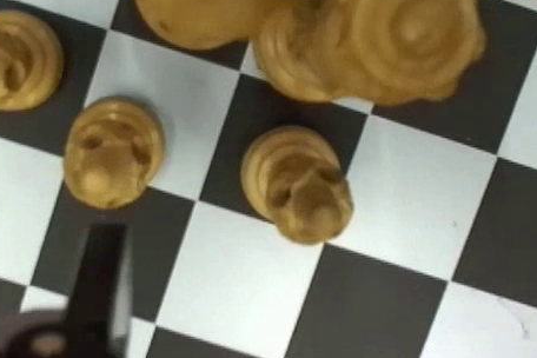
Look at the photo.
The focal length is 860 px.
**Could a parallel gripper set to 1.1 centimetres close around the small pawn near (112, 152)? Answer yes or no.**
No

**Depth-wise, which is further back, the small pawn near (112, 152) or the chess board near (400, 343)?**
The chess board

